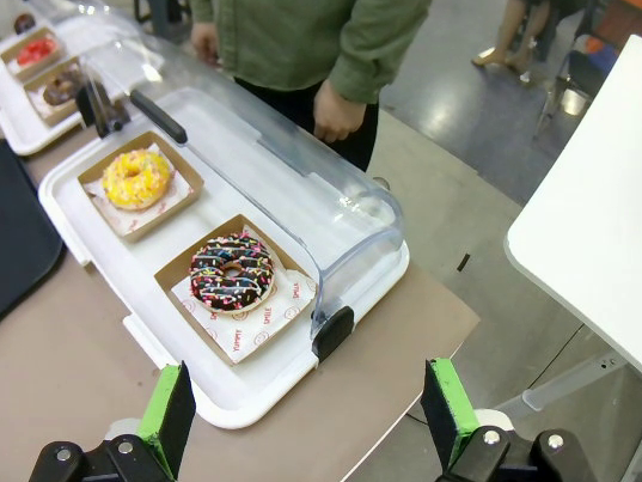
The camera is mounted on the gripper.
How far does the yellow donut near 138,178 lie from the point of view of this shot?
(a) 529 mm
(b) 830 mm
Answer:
a
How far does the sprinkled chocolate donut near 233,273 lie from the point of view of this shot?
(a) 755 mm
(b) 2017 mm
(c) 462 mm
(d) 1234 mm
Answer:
c
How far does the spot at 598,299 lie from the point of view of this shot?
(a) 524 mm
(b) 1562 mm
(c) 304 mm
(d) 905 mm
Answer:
a
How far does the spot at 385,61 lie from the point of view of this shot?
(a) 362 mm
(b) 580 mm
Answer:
b
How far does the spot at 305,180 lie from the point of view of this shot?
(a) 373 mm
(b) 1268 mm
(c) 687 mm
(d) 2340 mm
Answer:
a
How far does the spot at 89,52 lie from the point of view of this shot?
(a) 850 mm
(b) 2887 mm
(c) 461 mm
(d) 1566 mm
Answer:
c
